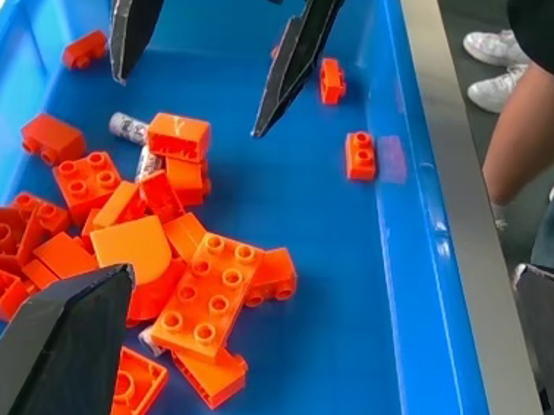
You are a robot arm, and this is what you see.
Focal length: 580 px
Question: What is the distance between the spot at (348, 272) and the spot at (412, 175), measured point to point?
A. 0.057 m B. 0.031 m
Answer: A

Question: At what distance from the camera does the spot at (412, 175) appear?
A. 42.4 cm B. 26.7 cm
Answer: B

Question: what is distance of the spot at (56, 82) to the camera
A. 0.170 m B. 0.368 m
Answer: B

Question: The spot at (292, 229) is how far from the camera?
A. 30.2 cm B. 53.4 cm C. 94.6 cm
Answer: A

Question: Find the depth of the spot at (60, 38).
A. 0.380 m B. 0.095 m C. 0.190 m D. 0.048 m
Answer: A

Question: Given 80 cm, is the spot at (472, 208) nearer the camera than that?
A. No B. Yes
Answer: B

